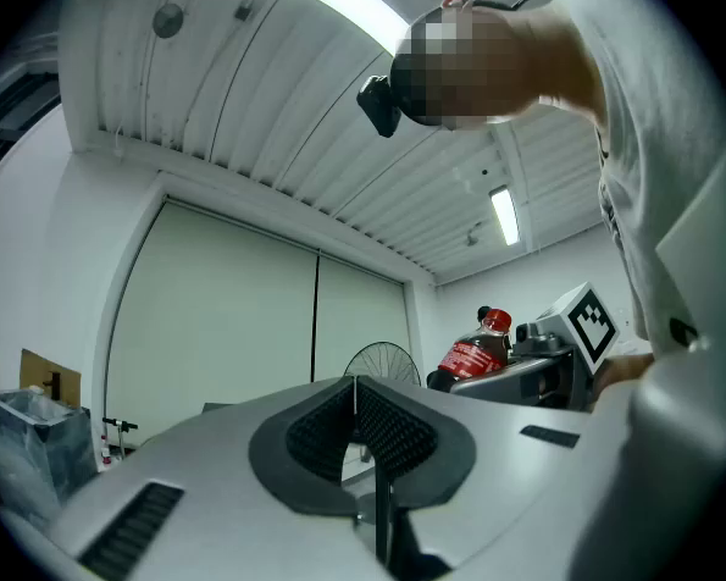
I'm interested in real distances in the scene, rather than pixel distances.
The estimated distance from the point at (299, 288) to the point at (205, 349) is 40.5 in.
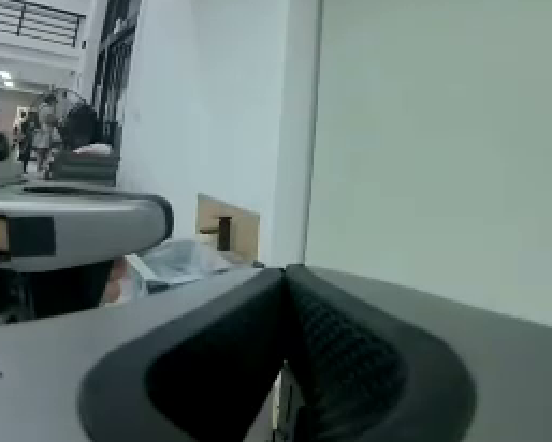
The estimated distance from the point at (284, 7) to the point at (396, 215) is 40.7 in.
